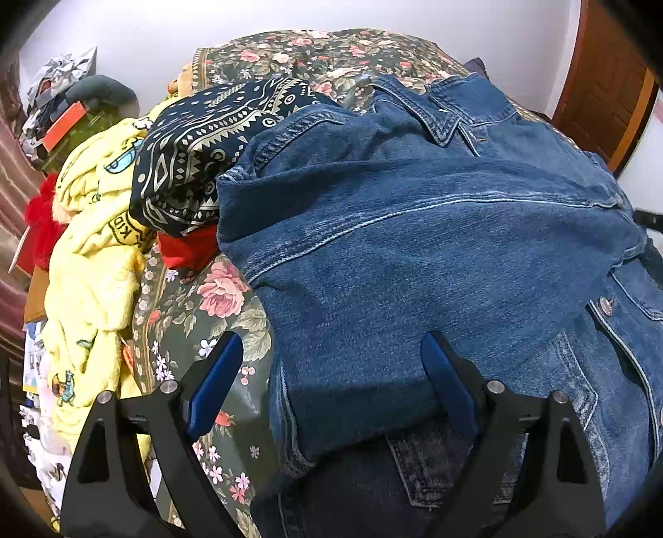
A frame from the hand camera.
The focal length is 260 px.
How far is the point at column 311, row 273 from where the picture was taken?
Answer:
13.8 cm
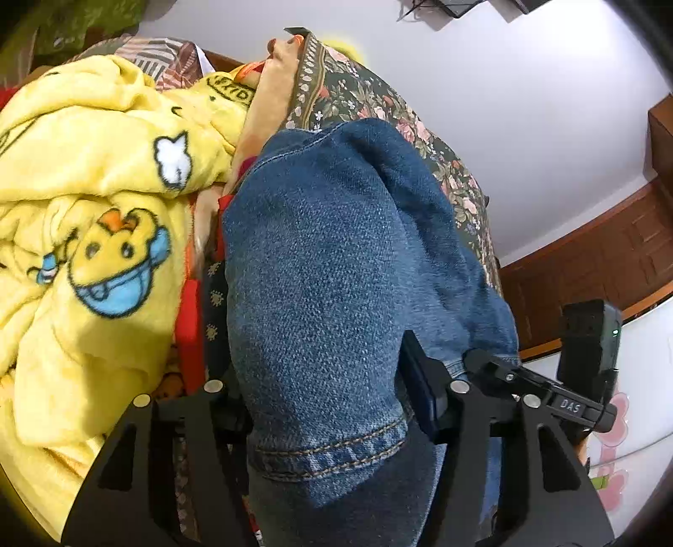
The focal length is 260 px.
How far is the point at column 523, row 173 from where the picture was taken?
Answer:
123.2 cm
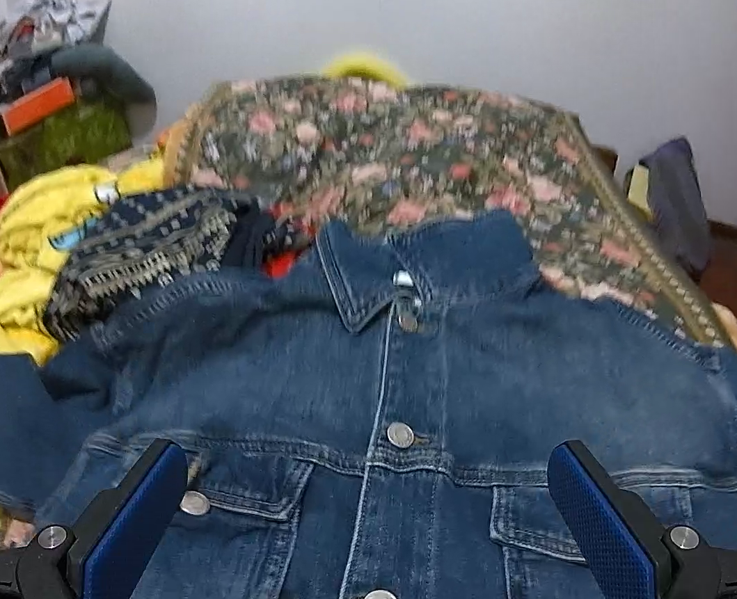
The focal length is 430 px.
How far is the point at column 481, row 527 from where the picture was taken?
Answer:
19.0 cm
